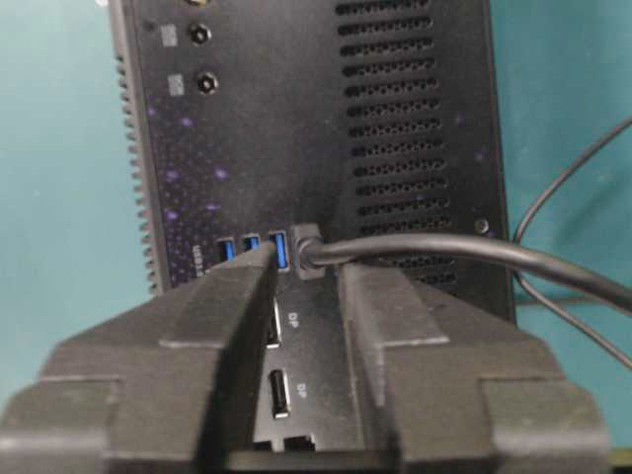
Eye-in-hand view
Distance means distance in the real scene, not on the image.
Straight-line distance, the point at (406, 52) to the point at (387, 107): 1.8cm.
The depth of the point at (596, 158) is 39.8cm.
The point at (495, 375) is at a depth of 8.9cm.
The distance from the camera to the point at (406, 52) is 20.5cm.
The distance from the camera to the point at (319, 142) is 20.6cm.
